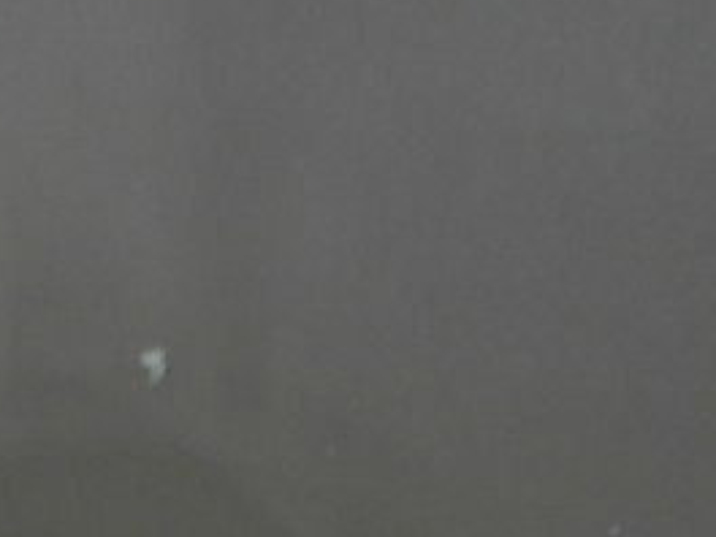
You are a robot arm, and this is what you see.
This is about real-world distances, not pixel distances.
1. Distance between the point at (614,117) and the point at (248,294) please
2.7 inches.
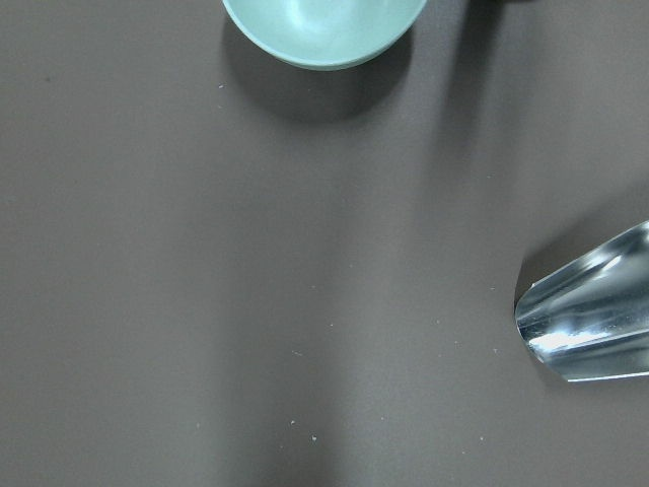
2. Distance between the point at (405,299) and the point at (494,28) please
7.8 inches.
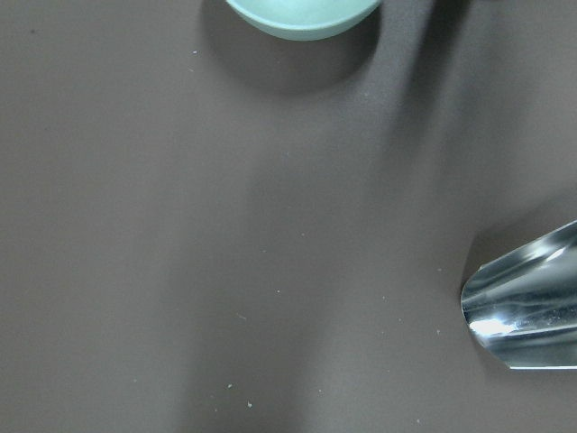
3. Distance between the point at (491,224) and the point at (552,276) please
1.9 inches.
